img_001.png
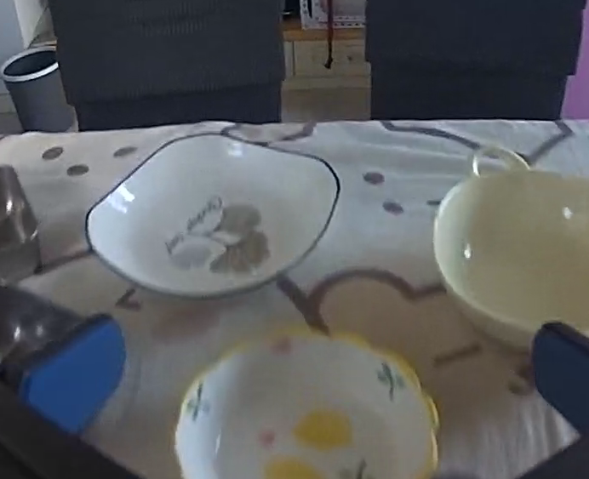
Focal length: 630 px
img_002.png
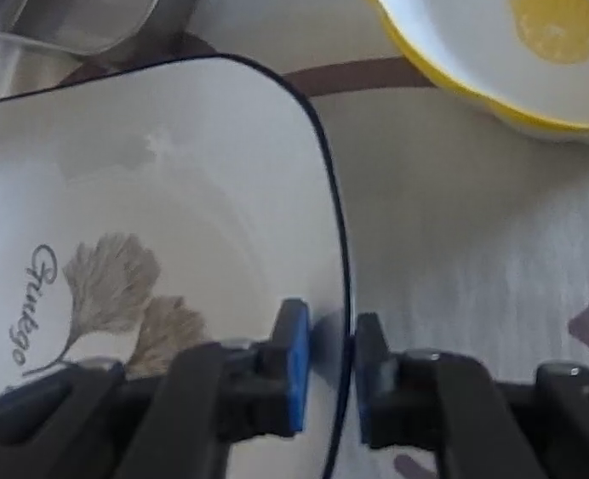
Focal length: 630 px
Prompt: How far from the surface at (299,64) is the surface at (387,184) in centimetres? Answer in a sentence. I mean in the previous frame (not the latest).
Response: The segment joining the surface at (387,184) and the surface at (299,64) has a length of 170.2 centimeters.

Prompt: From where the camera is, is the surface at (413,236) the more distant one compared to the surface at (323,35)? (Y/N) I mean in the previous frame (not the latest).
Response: N

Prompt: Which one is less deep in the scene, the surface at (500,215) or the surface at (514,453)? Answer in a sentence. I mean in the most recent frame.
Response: Of the two, the surface at (500,215) and the surface at (514,453), the one nearest the camera is the surface at (514,453).

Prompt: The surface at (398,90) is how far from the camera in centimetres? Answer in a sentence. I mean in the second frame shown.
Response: By my estimate, the surface at (398,90) is 22.0 centimeters from the camera.

